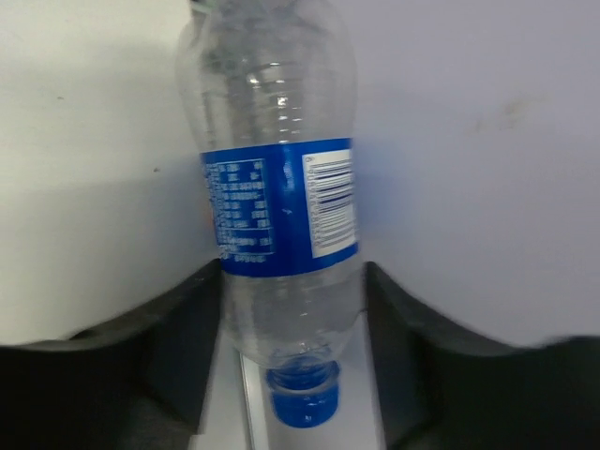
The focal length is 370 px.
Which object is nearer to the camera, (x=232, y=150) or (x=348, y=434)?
(x=232, y=150)

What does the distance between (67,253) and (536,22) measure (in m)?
0.156

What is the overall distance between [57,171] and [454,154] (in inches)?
5.02

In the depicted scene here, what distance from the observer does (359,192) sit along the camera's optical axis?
0.497 ft

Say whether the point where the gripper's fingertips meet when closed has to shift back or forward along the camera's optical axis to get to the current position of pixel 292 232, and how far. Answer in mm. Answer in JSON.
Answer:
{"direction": "back", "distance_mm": 35}

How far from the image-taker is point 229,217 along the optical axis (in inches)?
4.67

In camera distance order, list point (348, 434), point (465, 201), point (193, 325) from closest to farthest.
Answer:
point (193, 325) → point (465, 201) → point (348, 434)

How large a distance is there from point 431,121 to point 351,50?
0.044m

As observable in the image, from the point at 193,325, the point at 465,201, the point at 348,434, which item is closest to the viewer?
the point at 193,325

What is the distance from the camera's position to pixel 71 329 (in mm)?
117

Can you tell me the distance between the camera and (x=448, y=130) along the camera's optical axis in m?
0.124

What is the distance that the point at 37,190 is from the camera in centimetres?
10.9

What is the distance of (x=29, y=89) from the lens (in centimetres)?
10.6

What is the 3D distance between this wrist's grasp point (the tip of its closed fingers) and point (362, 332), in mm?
43

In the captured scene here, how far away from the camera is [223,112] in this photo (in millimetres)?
114

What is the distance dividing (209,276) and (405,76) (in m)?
0.098

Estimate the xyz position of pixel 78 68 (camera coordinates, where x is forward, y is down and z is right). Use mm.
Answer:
(114, -48, -72)

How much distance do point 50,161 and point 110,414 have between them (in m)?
0.083

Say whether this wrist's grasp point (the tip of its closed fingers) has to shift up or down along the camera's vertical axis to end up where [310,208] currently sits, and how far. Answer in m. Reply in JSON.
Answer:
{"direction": "up", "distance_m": 0.023}

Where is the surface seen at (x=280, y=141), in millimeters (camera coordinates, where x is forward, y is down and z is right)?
(111, -24, -8)

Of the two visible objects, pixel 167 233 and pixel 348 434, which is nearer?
pixel 167 233

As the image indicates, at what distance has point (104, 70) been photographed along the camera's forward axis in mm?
120

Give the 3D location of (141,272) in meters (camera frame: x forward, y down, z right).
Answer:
(0.131, 0.018, -0.060)

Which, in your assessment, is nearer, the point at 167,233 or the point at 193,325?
the point at 193,325

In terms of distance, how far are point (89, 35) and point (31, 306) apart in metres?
0.086

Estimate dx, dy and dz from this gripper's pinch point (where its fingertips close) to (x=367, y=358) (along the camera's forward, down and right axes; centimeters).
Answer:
(1.4, 4.2, 3.2)

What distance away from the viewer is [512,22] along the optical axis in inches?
4.22
